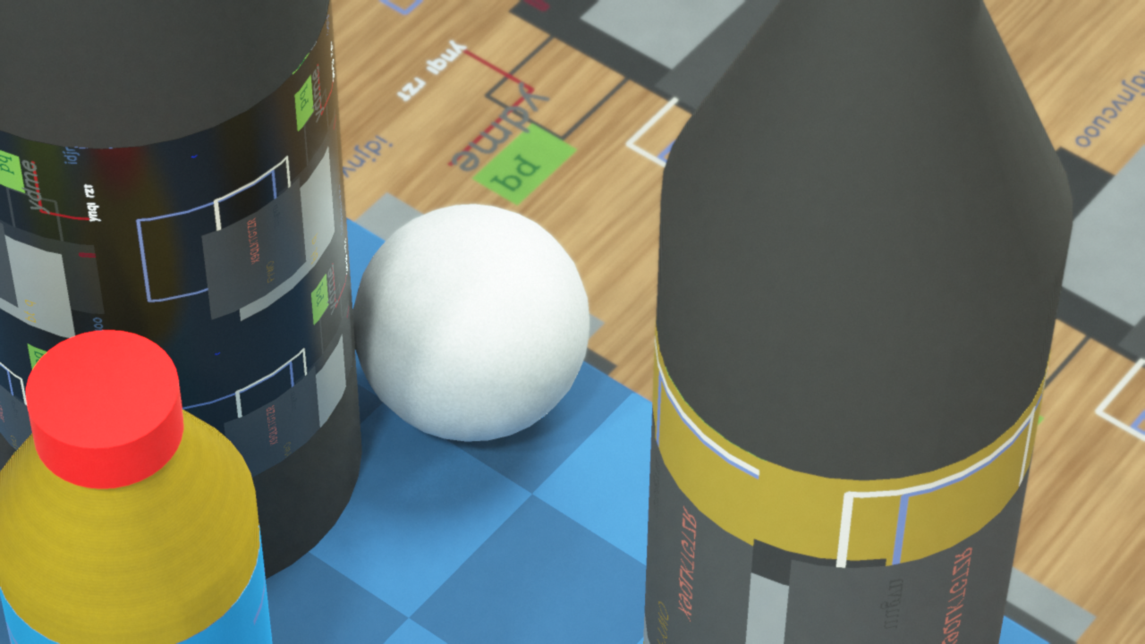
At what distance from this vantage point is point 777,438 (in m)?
0.621

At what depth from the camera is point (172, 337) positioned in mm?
717

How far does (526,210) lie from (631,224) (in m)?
0.065

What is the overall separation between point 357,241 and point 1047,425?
1.134 meters

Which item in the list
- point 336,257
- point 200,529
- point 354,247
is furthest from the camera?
point 354,247

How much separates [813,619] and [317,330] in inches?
5.81

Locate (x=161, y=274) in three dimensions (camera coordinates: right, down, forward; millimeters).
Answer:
(-86, -10, 701)

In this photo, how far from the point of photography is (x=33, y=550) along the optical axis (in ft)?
2.224

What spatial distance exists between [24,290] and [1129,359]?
1.340 meters

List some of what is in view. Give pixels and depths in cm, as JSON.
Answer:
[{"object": "ball", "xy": [470, 323], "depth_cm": 77.9}]

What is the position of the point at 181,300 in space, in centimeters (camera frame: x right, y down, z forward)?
(-8.2, -0.4, 70.9)

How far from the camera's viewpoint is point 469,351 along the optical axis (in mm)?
780

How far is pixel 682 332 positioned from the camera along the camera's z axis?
0.624 metres

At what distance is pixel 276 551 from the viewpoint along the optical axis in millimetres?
789

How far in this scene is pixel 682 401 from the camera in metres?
0.637

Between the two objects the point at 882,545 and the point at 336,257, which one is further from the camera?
the point at 336,257

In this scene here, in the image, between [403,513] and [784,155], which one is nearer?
[784,155]

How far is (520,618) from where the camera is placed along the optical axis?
0.787m
